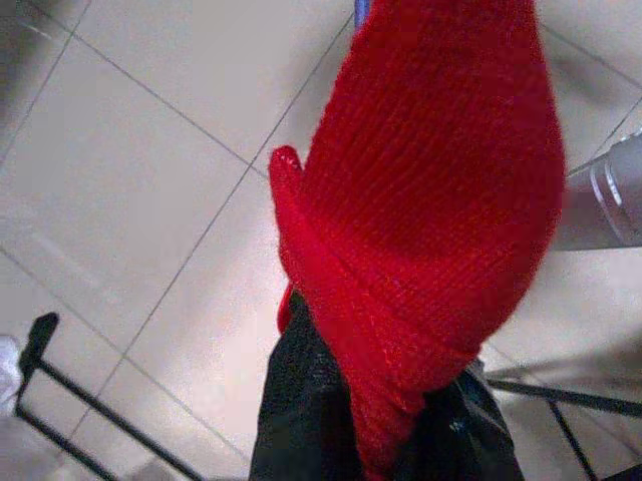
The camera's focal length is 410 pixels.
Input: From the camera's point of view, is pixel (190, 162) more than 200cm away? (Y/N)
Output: N.
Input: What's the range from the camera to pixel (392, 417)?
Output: About 5.5cm.
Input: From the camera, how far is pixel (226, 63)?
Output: About 86.5cm.
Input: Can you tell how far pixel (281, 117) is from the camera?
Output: About 85.4cm.
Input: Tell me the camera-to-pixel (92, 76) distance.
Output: About 90.6cm.
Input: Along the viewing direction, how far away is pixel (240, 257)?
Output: About 88.0cm.
